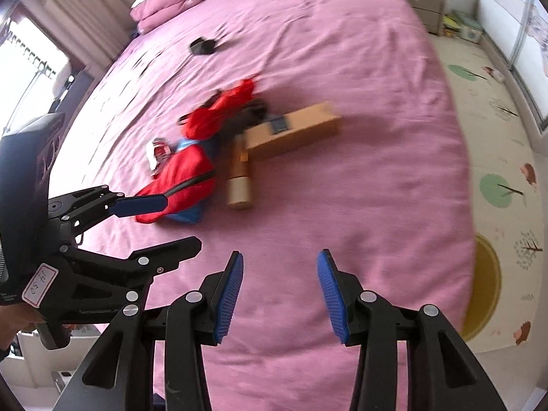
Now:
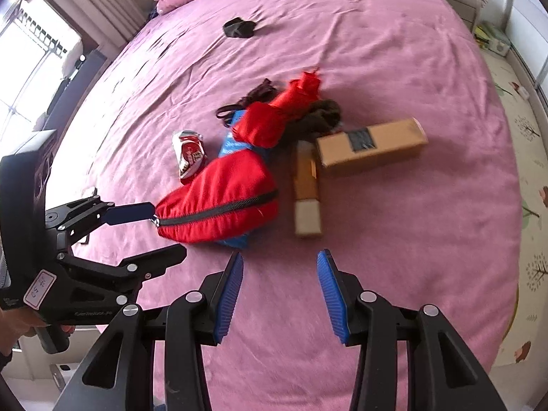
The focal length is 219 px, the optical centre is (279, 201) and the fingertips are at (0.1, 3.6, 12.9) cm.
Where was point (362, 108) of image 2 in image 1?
[292, 101]
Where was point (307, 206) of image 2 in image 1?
[237, 182]
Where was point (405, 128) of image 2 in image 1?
[318, 110]
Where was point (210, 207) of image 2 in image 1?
[166, 191]
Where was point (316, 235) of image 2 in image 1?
[246, 205]
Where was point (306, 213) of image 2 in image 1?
[236, 187]
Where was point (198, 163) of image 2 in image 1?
[164, 161]
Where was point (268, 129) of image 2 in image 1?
[206, 127]
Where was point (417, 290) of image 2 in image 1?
[340, 249]
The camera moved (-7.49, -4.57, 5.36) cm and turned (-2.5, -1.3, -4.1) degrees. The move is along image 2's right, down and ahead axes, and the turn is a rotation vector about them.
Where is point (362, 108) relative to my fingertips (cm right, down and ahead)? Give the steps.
Match in image 1: (292, 101)
Lens distortion: too large to triangulate
Depth ≈ 26.8 cm
Right of the camera ≈ 11.5 cm
Down from the camera ≈ -12.8 cm
From the fingertips = (right, down, depth) - fingertips = (11.5, -12.8, 26.8) - (0.1, 3.6, 12.9) = (11.4, -16.4, 13.9) cm
Between the fingers? no
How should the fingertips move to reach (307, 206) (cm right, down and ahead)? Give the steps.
Match in image 1: (237, 182)
Lens distortion: small
Corrected for the turn = (237, 182) rotated by (2.5, 1.3, 4.1) degrees = (244, 170)
Disparity in x = 244 - 307 = -63 px
Pixels from centre = 244 - 279 = -35 px
Depth = (focal length · move right - pixels from centre · move ahead) / disparity = (219 · (-7.49) - (-35) · 5.36) / (-63) = (-1640.31 - (-187.6)) / (-63) = -1452.71 / (-63) = 23.1 cm
Right of the camera = (x - centre x) · depth / focal length = (307 - 279) · 23.1 / 219 = 3.0 cm
Down from the camera = (y - centre y) · depth / focal length = (206 - 201) · 23.1 / 219 = 0.5 cm
From the fingertips = (right, down, depth) - fingertips = (3.0, 0.5, 23.1) - (0.1, 3.6, 12.9) = (2.9, -3.1, 10.2) cm
Between the fingers? no
